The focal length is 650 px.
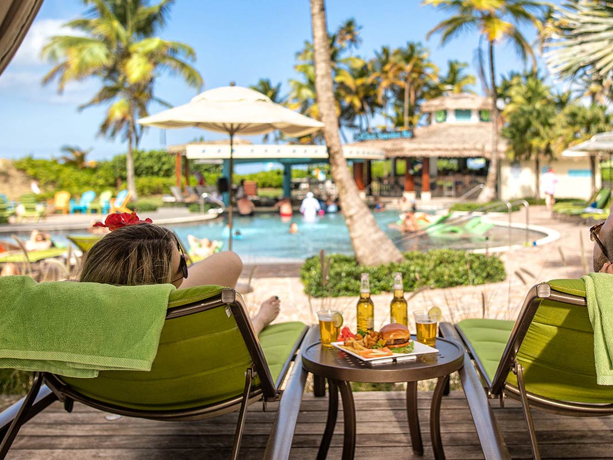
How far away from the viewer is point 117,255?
201 cm

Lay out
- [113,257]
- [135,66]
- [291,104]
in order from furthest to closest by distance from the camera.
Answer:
[291,104]
[135,66]
[113,257]

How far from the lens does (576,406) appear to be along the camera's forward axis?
1.93 m

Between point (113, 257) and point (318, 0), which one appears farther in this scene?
point (318, 0)

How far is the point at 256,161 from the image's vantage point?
2086 centimetres

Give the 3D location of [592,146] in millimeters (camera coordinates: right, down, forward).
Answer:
(7547, -2205, 16463)

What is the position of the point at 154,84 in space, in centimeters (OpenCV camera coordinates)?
(-630, -611, 2832)

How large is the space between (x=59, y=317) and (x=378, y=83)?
3235cm

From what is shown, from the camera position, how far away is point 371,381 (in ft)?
6.38

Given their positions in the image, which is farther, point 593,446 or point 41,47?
point 41,47

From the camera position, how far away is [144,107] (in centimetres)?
2817

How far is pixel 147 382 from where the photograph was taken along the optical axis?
197 centimetres

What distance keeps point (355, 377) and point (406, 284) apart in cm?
497

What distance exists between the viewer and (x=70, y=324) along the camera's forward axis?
1792 millimetres

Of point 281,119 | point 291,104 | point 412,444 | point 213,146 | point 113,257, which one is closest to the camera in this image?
point 113,257

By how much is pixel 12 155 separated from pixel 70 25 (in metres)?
5.61

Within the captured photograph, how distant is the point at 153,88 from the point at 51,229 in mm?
13640

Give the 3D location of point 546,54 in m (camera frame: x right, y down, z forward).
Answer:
(2.99, -2.19, 7.82)

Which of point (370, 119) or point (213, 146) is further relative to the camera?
point (370, 119)

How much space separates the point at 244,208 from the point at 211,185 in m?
5.63

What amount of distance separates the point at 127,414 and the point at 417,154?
859 inches

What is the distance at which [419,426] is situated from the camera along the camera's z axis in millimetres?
2536

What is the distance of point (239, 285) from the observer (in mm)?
5403
